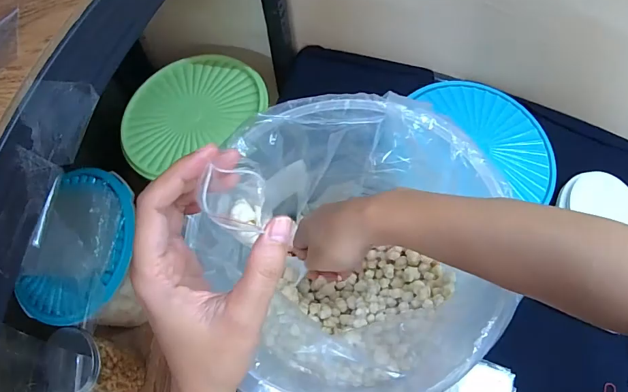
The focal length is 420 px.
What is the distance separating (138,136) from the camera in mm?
545

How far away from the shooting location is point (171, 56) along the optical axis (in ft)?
2.352

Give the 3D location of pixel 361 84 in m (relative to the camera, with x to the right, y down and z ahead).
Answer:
(0.060, -0.148, 0.537)

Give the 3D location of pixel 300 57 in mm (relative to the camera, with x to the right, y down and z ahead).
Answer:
(-21, -193, 563)

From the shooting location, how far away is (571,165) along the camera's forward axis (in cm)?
45.6

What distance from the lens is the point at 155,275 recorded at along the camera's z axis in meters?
0.173

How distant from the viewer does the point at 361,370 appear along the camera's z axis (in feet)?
1.005

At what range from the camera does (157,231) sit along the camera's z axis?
0.572 feet

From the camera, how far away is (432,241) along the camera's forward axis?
0.232 m

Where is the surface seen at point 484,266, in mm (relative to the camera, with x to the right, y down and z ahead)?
(93, 37, 214)

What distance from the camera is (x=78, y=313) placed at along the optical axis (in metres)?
0.454

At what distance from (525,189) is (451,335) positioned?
0.229m

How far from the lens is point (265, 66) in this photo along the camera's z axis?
638mm
